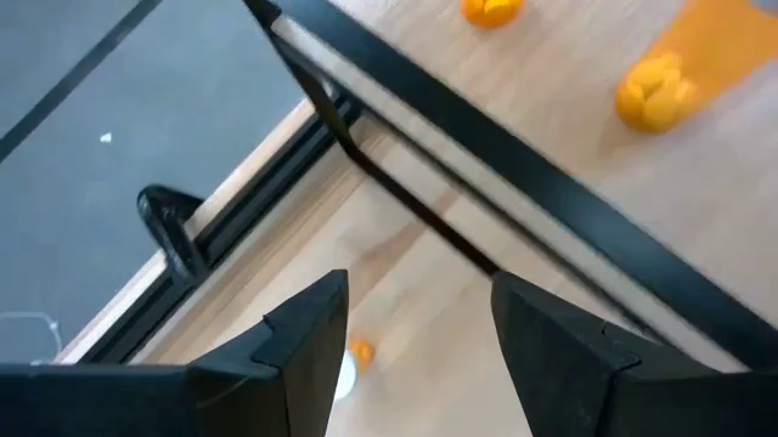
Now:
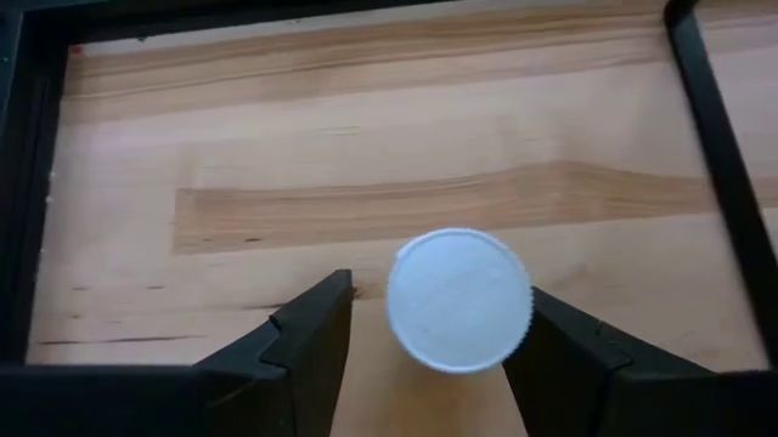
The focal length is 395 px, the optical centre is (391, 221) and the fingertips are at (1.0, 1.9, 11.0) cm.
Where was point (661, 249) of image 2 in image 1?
[421, 261]
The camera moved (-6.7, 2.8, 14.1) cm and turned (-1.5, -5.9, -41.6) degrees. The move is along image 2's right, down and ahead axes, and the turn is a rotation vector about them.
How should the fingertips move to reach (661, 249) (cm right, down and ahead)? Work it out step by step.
In image 1: (421, 261)
Lens distortion: small
Without the rotation = (421, 261) rotated by (1.5, 5.9, 41.6) degrees = (428, 276)
Shift in x = 428 - 661 = -233 px
Pixels from centre = 428 - 391 = 37 px
Depth = (focal length * move right - pixels from centre * move ahead) / shift = (395 * (-6.7) - 37 * 14.1) / (-233) = (-2646.5 - 521.7) / (-233) = -3168.2 / (-233) = 13.6 cm
Right of the camera = (x - centre x) * depth / focal length = (661 - 391) * 13.6 / 395 = 9.3 cm
Down from the camera = (y - centre y) * depth / focal length = (249 - 221) * 13.6 / 395 = 1.0 cm
Offset = (right, down, depth) - fingertips = (9.3, 1.0, 13.6) - (1.0, 1.9, 11.0) = (8.3, -0.9, 2.6) cm
Between the fingers? no
